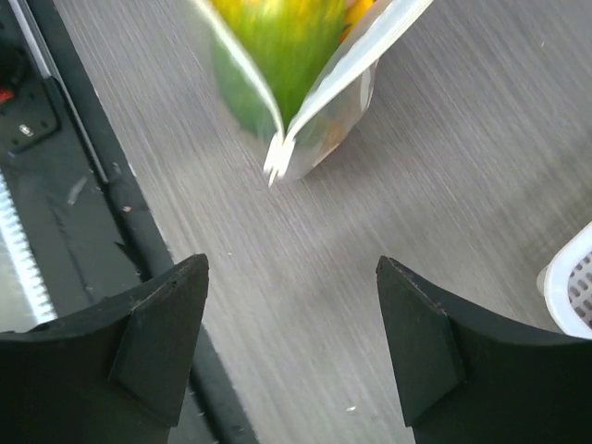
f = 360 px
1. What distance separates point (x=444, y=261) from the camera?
Depth: 34.9 cm.
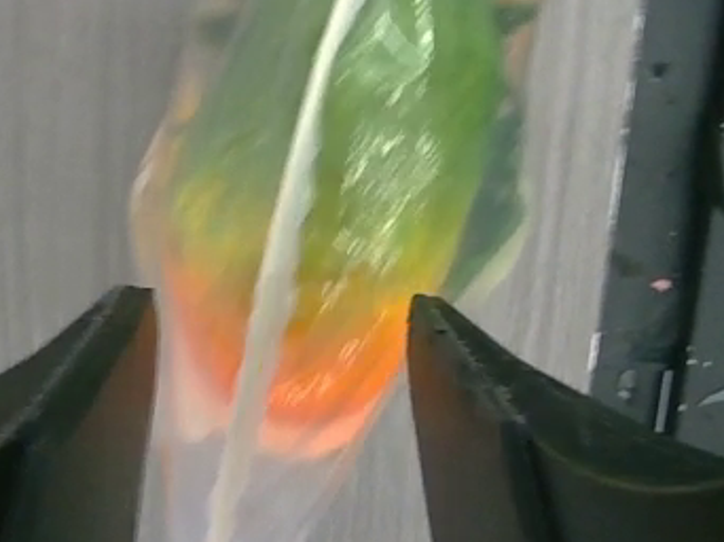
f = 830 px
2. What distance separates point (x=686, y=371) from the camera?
Depth: 39.6 cm.
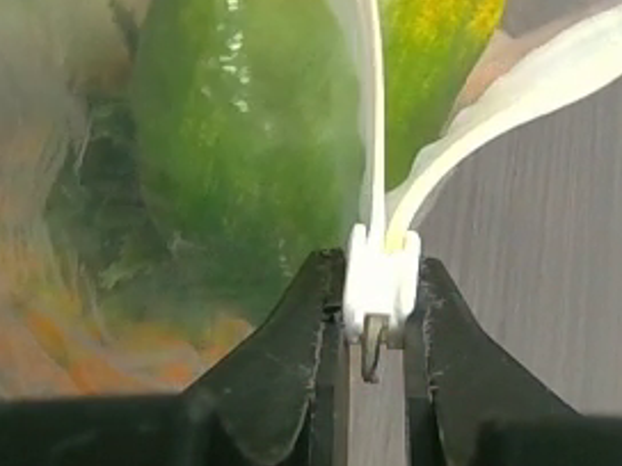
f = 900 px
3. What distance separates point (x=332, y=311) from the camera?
Depth: 12.0 cm.
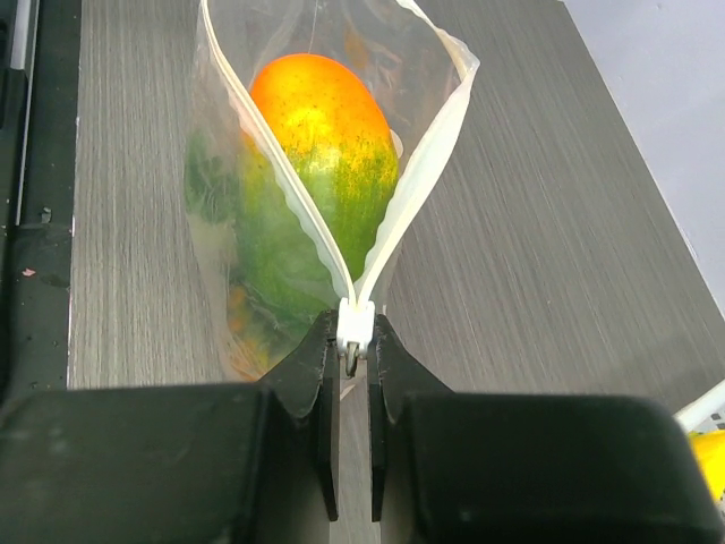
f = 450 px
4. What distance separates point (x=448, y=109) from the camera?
Depth: 16.3 cm.
